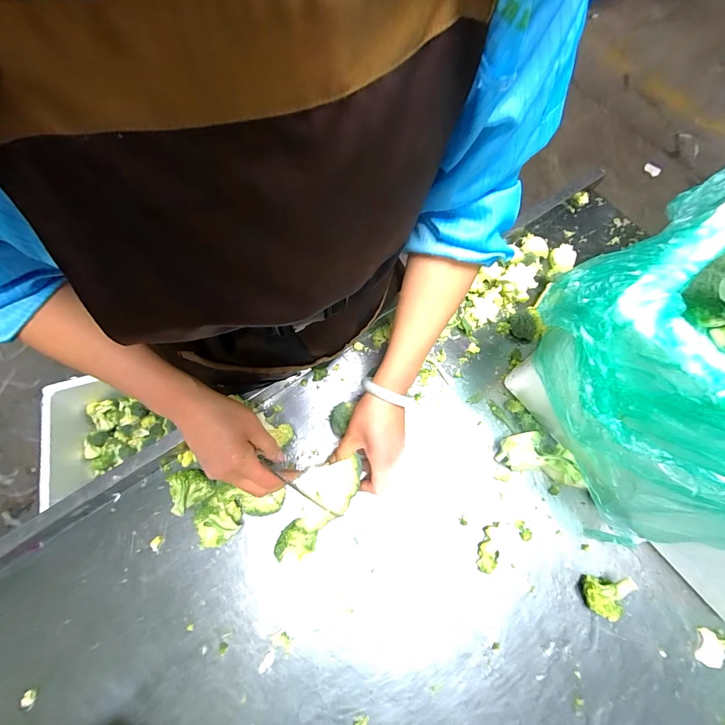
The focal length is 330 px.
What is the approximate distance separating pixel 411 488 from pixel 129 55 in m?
0.49

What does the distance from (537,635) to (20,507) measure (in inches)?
59.99

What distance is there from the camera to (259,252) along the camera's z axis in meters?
0.20

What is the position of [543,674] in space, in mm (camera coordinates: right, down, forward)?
(220, 378, 401)

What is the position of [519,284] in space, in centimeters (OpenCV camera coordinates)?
(26.2, -13.1, 55.5)

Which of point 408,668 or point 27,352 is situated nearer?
point 408,668

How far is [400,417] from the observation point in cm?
40.8

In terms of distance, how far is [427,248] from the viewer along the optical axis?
0.35 m

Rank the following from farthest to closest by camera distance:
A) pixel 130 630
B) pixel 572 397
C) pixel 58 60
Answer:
pixel 130 630, pixel 572 397, pixel 58 60

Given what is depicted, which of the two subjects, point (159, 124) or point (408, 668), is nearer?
point (159, 124)

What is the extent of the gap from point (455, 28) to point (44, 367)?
5.786 feet

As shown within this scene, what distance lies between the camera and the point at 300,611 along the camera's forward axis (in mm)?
411

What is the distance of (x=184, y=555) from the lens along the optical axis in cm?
43.0

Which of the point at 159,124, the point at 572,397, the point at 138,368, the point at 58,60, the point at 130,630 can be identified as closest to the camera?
the point at 58,60

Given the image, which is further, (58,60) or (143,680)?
(143,680)

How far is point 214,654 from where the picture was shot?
1.274ft

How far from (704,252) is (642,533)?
0.984 ft

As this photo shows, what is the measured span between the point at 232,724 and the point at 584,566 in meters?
0.47

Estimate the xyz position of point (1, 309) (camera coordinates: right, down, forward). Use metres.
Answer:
(-0.312, -0.046, 0.286)

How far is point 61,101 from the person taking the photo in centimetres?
12.9

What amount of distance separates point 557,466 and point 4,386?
1768 millimetres

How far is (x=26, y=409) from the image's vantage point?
3.945 feet

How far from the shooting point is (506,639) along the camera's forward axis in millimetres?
410
